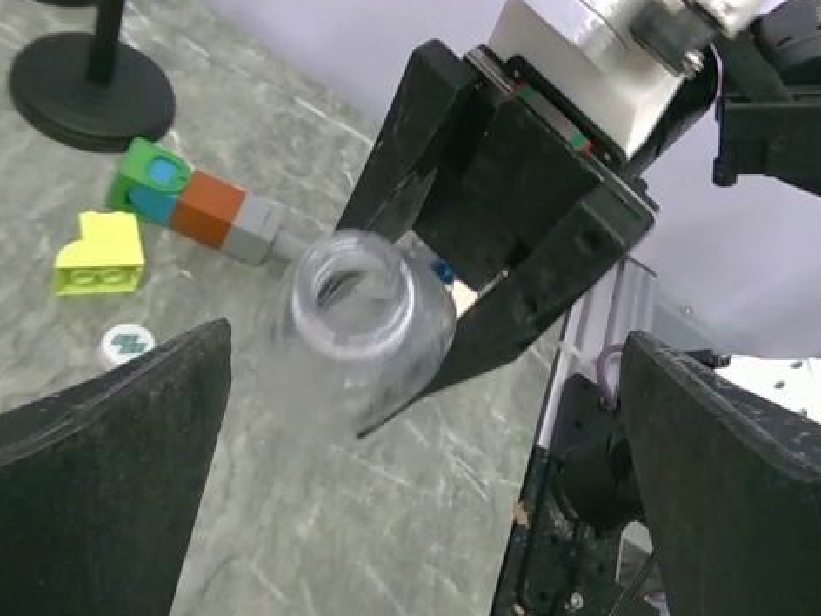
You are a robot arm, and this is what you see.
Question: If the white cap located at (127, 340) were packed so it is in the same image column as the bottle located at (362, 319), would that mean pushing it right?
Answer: yes

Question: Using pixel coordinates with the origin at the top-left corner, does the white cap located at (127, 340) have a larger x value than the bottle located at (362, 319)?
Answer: no

